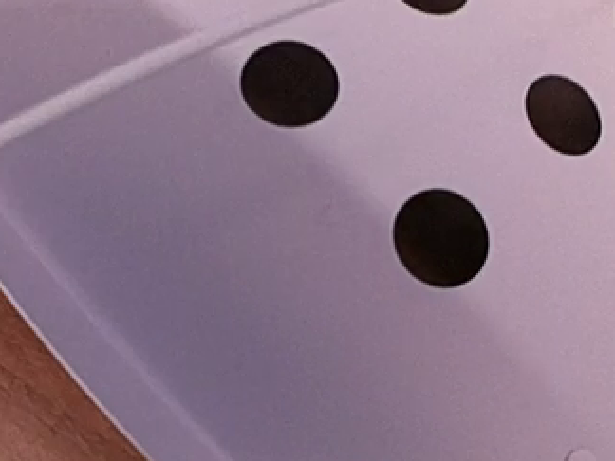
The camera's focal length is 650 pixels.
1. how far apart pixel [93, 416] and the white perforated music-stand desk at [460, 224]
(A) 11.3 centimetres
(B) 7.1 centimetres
(A) 11.3 centimetres
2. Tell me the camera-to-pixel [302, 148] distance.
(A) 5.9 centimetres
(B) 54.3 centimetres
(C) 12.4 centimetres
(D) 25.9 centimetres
(C) 12.4 centimetres
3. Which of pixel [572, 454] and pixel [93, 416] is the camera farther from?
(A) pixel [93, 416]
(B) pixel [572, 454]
(A) pixel [93, 416]
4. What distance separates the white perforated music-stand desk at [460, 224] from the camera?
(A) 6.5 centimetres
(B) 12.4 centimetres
(B) 12.4 centimetres
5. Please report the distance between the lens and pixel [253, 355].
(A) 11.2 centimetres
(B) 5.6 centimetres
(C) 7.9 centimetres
(A) 11.2 centimetres
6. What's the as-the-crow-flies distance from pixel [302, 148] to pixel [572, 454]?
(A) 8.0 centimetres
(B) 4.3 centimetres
(A) 8.0 centimetres
